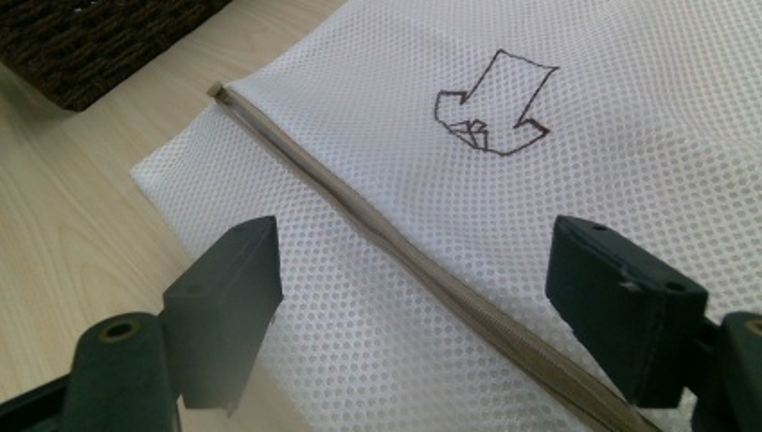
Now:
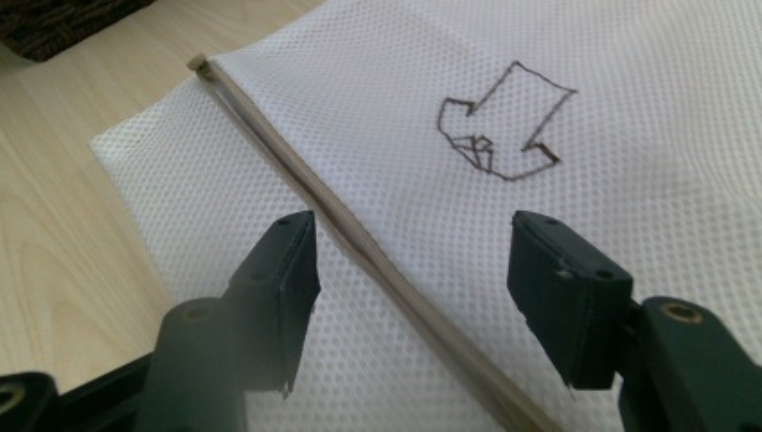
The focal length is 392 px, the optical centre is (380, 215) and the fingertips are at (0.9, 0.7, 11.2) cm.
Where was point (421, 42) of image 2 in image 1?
[412, 45]
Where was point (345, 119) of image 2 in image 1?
[350, 120]
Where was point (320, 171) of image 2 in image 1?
[332, 166]
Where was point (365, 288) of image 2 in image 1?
[383, 263]
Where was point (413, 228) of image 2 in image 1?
[419, 205]
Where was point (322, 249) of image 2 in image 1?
[341, 234]
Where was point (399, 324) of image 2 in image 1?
[418, 290]
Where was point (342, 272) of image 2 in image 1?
[360, 252]
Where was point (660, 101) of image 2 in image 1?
[637, 65]
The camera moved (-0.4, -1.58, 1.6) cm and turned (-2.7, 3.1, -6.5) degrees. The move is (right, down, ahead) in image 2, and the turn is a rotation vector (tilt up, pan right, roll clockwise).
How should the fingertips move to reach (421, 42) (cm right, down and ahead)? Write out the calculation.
In image 1: (412, 45)
Lens distortion: small
Without the rotation = (412, 45) rotated by (2.7, -3.1, 6.5) degrees = (412, 27)
Shift in y = 27 - 42 = -15 px
Pixels from centre = 27 - 215 = -188 px
Depth = (focal length · move down - pixels from centre · move ahead) / shift = (392 · (-1.58) - (-188) · 1.6) / (-15) = (-619.36 - (-300.8)) / (-15) = -318.56 / (-15) = 21.2 cm
Right of the camera = (x - centre x) · depth / focal length = (421 - 380) · 21.2 / 392 = 2.2 cm
Down from the camera = (y - centre y) · depth / focal length = (42 - 215) · 21.2 / 392 = -9.4 cm
Offset = (right, down, depth) - fingertips = (2.2, -9.4, 21.2) - (0.9, 0.7, 11.2) = (1.3, -10.1, 10.0) cm
Between the fingers? no
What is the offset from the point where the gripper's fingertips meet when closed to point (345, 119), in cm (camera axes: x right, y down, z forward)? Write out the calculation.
In image 1: (350, 120)
Lens distortion: small
Without the rotation = (350, 120) rotated by (2.7, -3.1, 6.5) degrees = (340, 96)
Shift in y = 96 - 119 = -23 px
Pixels from centre = 96 - 215 = -119 px
Depth = (focal length · move down - pixels from centre · move ahead) / shift = (392 · (-1.58) - (-119) · 1.6) / (-23) = (-619.36 - (-190.4)) / (-23) = -428.96 / (-23) = 18.7 cm
Right of the camera = (x - centre x) · depth / focal length = (345 - 380) · 18.7 / 392 = -1.7 cm
Down from the camera = (y - centre y) · depth / focal length = (119 - 215) · 18.7 / 392 = -4.6 cm
Offset = (right, down, depth) - fingertips = (-1.7, -4.6, 18.7) - (0.9, 0.7, 11.2) = (-2.6, -5.3, 7.5) cm
Between the fingers? no
